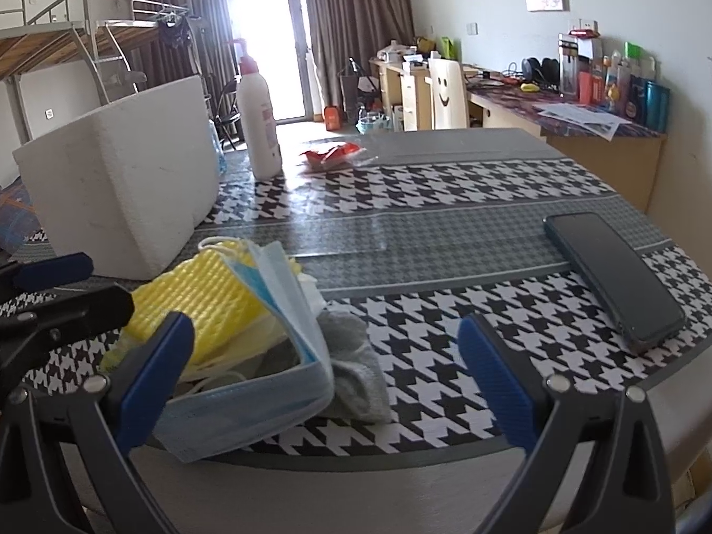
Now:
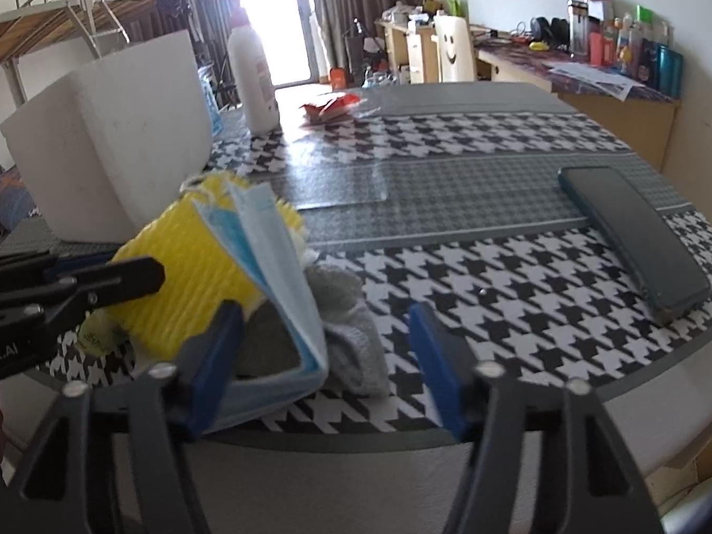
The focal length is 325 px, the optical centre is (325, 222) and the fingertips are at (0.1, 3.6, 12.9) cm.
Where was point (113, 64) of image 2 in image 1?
[134, 107]
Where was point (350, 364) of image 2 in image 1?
[357, 395]
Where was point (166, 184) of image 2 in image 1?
[179, 226]
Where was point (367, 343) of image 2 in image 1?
[373, 377]
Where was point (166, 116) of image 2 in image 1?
[180, 161]
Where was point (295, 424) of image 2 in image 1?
[310, 448]
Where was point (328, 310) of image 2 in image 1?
[339, 350]
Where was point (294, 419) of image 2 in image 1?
[310, 444]
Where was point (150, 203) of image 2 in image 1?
[164, 243]
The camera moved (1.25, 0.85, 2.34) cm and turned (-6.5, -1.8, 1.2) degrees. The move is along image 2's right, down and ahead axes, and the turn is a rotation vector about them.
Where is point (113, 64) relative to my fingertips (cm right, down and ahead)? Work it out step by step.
In image 1: (134, 107)
Lens distortion: too large to triangulate
Depth ≈ 19.4 cm
Right of the camera ≈ -16.8 cm
Down from the camera ≈ -12.6 cm
From the fingertips = (right, down, depth) − fingertips = (-16.8, -12.6, 19.4) − (0.1, 3.6, 12.9) = (-16.9, -16.2, 6.5) cm
Between the fingers? no
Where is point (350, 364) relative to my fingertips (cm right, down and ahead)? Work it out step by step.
In image 1: (357, 395)
Lens distortion: too large to triangulate
Depth ≈ 13.0 cm
Right of the camera ≈ 1.1 cm
Down from the camera ≈ 6.1 cm
From the fingertips = (right, down, depth) − fingertips = (1.1, 6.1, 13.0) − (0.1, 3.6, 12.9) = (1.0, 2.5, 0.1) cm
Between the fingers? no
